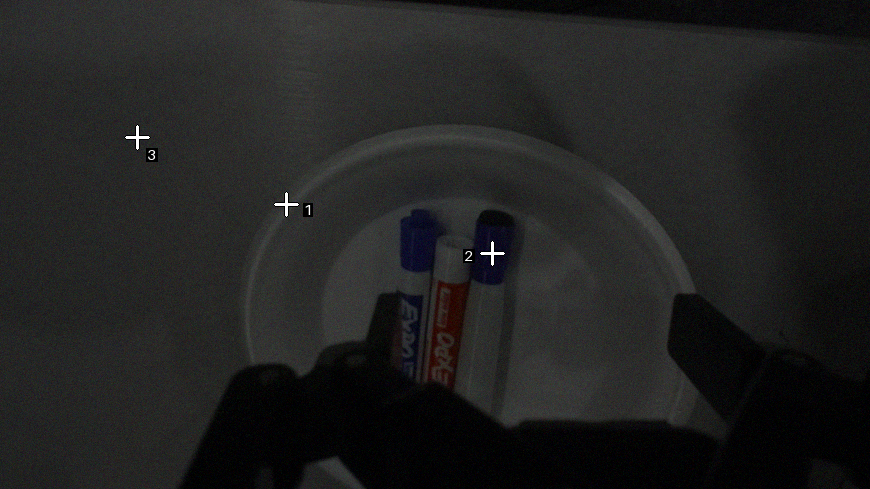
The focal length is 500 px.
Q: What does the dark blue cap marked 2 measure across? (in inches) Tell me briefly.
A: The dark blue cap marked 2 measures 0.6 inches across.
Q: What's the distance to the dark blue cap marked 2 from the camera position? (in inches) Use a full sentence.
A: The estimated depth of the dark blue cap marked 2 from the camera is 8.9 inches.
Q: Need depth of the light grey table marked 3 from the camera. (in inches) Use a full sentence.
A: Seen from the camera, the light grey table marked 3 lies at a depth of 10.0 inches.
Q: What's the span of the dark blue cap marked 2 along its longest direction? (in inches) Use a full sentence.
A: End to end, the dark blue cap marked 2 spans about 1.4 inches.
